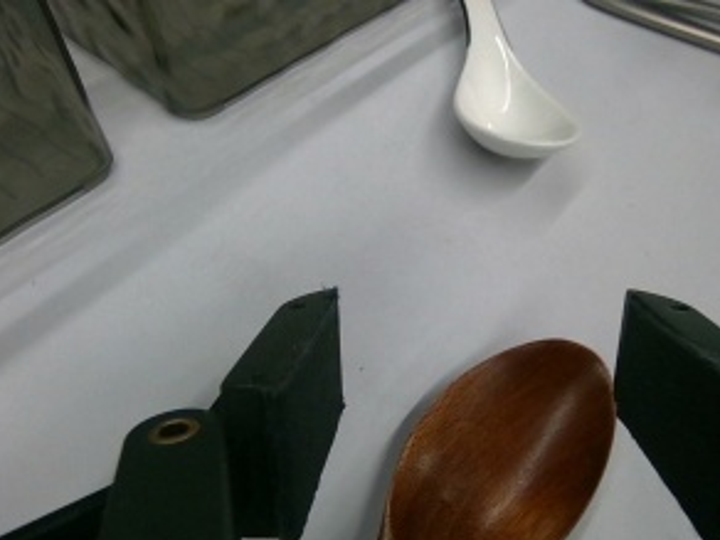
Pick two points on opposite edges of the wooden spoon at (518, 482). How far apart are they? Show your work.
Actual span ≈ 4.3 cm
Edge pixels: (407, 445), (585, 505)
Apparent span = sqrt((585 - 407)^2 + (505 - 445)^2) = 188 px
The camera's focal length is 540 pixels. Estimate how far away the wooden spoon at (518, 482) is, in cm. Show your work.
Distance = focal length * actual span / apparent span = 540 * 4.3 / 188 = 12.4 cm
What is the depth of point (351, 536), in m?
0.12
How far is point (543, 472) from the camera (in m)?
0.12
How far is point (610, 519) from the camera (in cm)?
13.4
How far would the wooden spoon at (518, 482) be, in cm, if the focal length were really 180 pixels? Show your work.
Distance = focal length * actual span / apparent span = 180 * 4.3 / 188 = 4.1 cm
